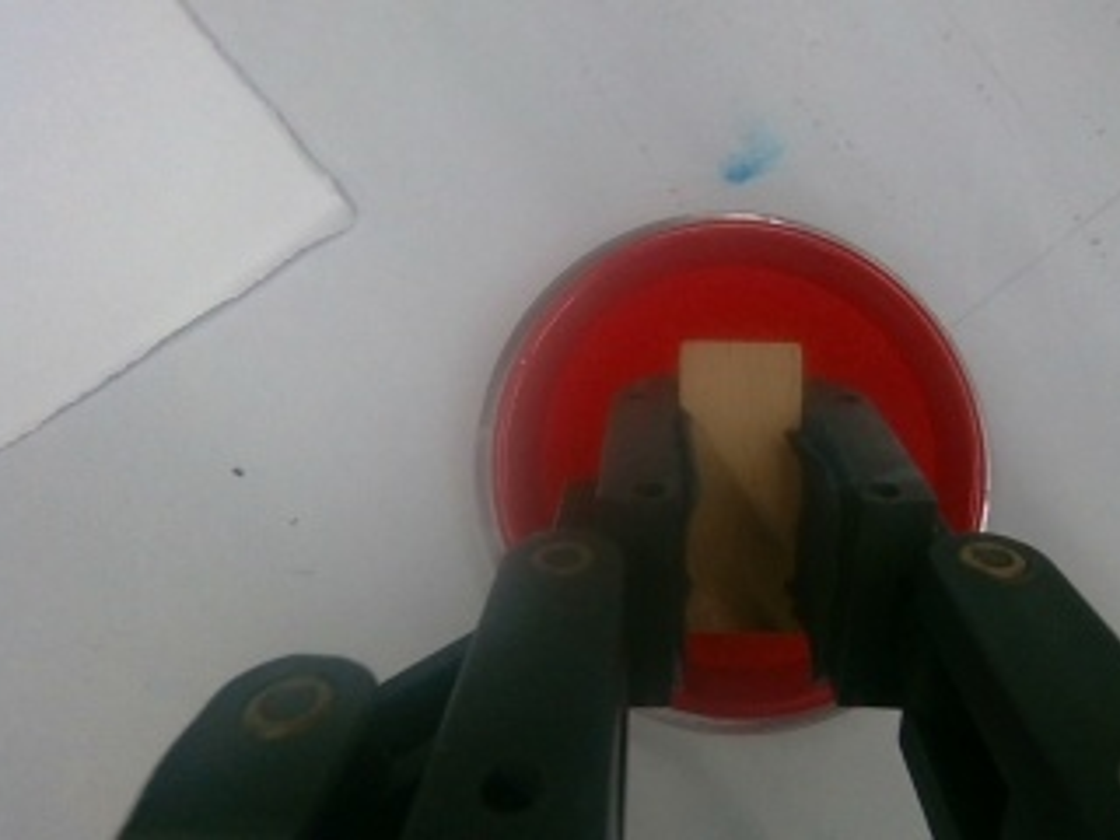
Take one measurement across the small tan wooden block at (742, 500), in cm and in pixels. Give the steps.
Real size ≈ 3.4 cm
Edges: (742, 344), (742, 628)
Size in pixels = 628 - 344 = 284 px
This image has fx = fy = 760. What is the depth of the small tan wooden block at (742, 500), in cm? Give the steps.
Depth = focal length * real size / size in pixels = 760 * 3.4 / 284 = 9.1 cm
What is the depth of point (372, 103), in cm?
13.2
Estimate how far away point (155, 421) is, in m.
0.12
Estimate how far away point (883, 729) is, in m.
0.12
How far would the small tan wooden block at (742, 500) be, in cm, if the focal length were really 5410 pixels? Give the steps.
Depth = focal length * real size / size in pixels = 5410 * 3.4 / 284 = 64.8 cm
